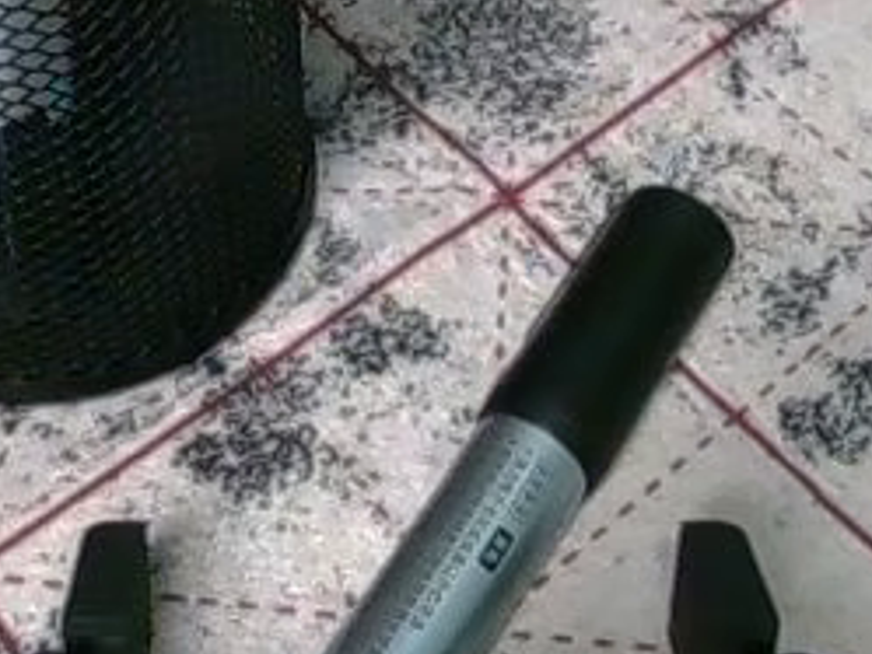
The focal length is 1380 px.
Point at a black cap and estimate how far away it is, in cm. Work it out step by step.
Pixel: (625, 309)
Edges: (561, 286), (671, 359)
Apparent size = sqrt((671 - 561)^2 + (359 - 286)^2) = 132 px
Physical size: about 1.9 cm
Distance from the camera = focal length * physical size / apparent size = 1380 * 1.9 / 132 = 19.9 cm
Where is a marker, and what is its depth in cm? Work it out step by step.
Pixel: (562, 410)
Edges: (415, 526), (523, 597)
Apparent size = sqrt((523 - 415)^2 + (597 - 526)^2) = 129 px
Physical size: about 1.6 cm
Distance from the camera = focal length * physical size / apparent size = 1380 * 1.6 / 129 = 17.1 cm
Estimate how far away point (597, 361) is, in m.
0.193
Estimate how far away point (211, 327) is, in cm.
21.0
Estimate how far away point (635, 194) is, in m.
0.213
